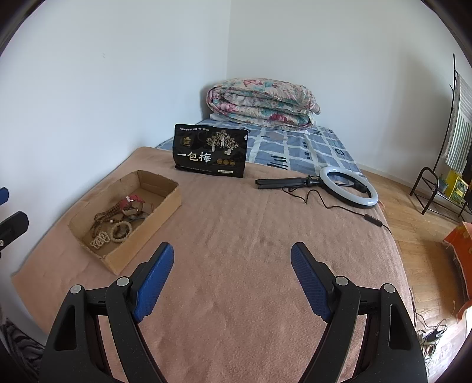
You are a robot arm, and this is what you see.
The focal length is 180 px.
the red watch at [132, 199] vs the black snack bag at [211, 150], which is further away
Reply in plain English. The black snack bag sits farther back.
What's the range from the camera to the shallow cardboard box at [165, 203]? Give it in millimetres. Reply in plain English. It's about 373 millimetres away.
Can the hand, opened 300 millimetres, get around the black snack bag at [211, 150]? yes
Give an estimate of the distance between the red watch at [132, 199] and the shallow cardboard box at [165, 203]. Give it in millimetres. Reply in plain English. 80 millimetres or so.
